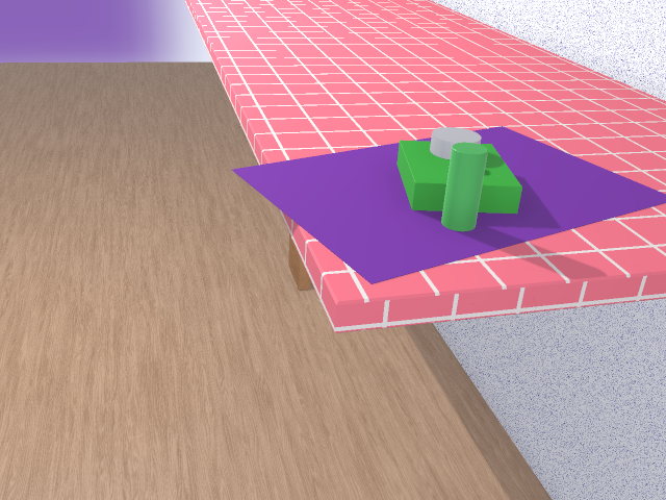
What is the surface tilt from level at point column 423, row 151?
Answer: about 0 deg
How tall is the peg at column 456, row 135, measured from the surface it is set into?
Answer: about 2 cm
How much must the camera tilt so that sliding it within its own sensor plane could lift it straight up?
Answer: about 28 deg
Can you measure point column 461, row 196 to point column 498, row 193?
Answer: about 7 cm
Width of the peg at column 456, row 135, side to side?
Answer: about 5 cm
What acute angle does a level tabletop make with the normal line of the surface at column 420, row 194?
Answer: about 0 deg
